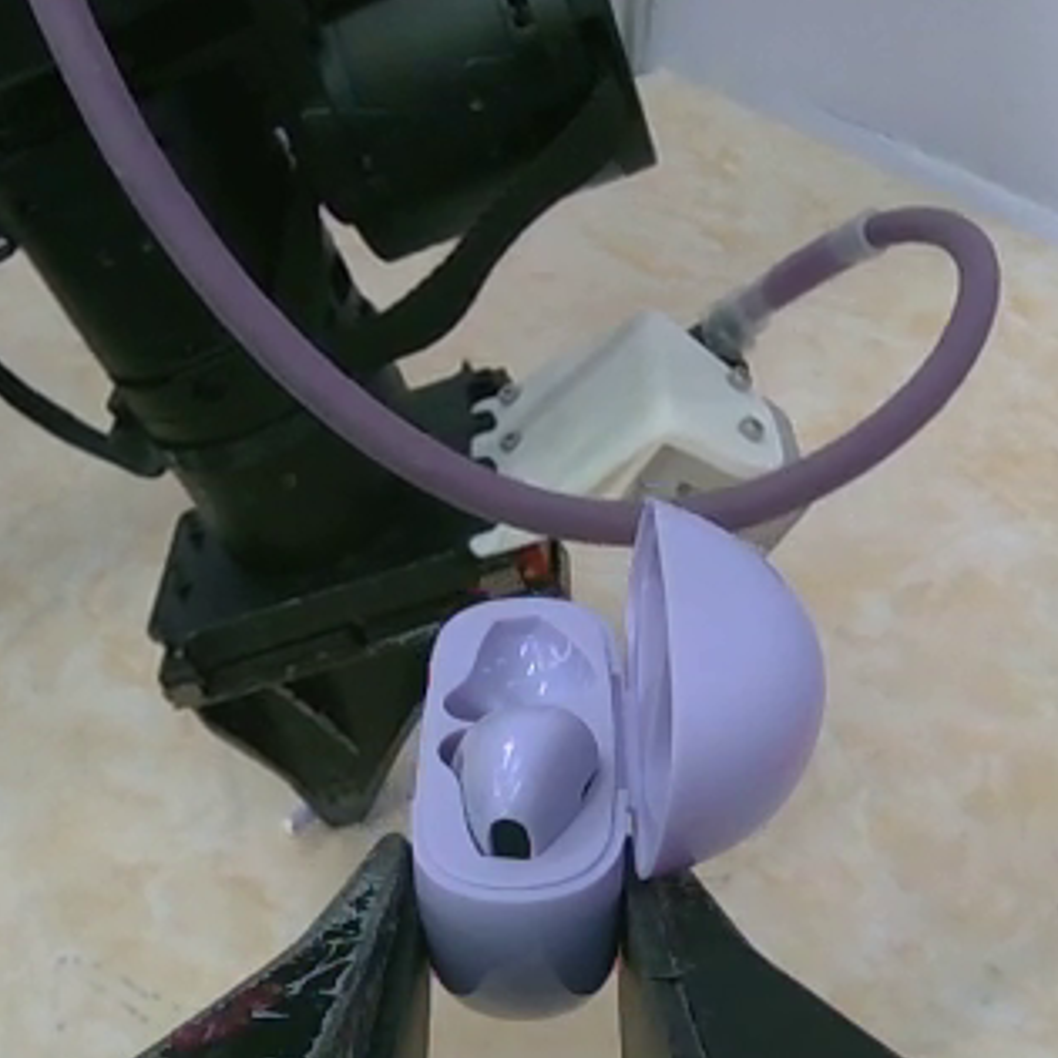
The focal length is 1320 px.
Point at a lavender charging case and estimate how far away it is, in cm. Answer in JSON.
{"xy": [579, 760], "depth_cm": 12.5}
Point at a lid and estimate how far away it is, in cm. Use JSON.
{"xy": [727, 683], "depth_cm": 11.6}
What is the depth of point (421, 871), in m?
0.12
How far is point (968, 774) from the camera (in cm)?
41.3
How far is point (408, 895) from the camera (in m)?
0.13
